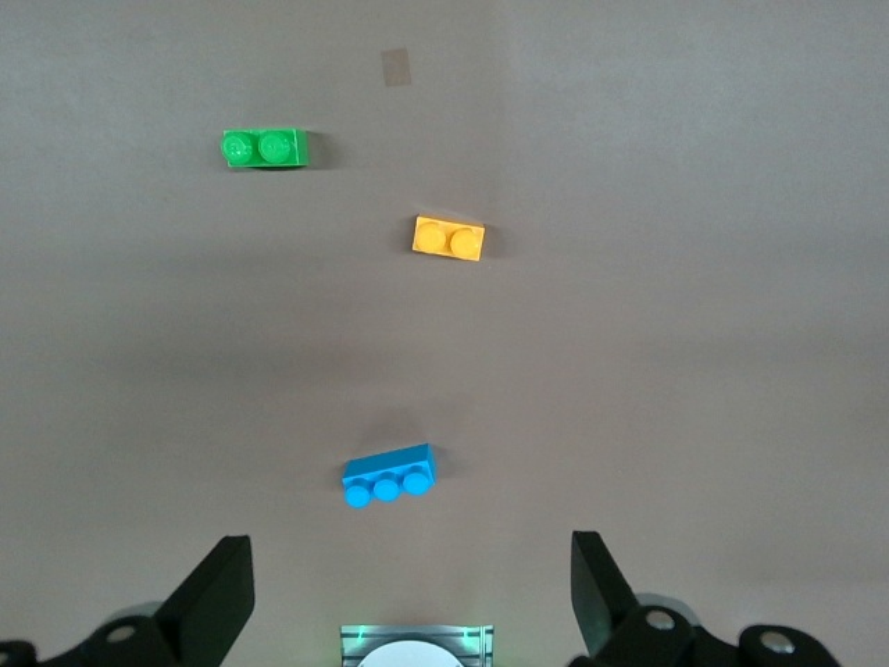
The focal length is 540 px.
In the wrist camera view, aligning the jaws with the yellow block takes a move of 0.3 inches right and 5.0 inches up.
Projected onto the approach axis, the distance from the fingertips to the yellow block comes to 13.4 inches.
